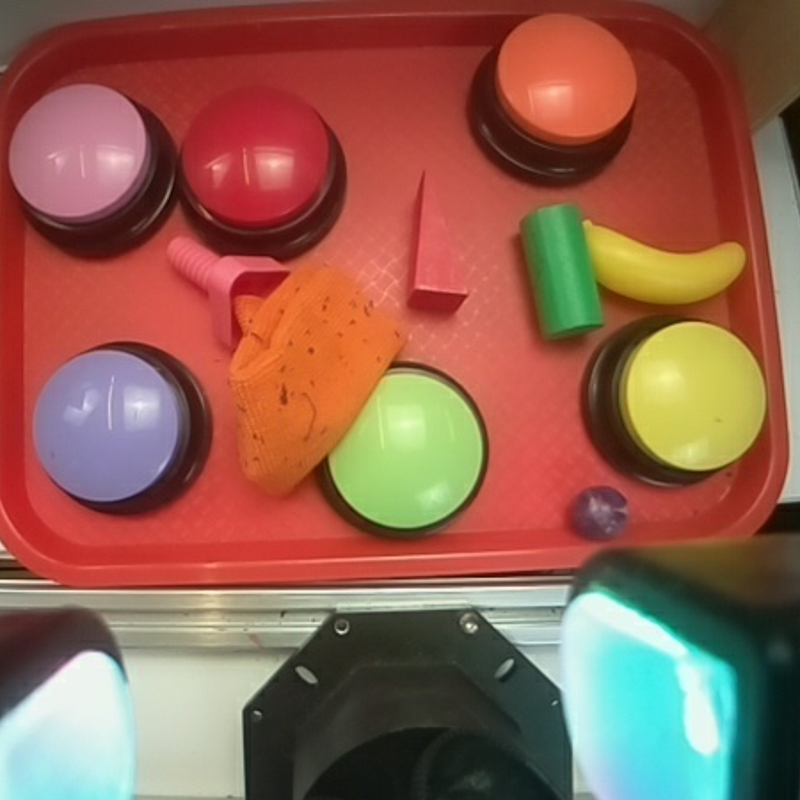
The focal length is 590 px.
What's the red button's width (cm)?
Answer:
7.4
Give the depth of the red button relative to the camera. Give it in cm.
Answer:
27.0
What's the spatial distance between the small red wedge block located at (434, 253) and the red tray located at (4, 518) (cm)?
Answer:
24.9
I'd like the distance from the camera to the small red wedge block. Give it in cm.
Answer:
27.3
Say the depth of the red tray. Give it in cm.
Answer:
28.9
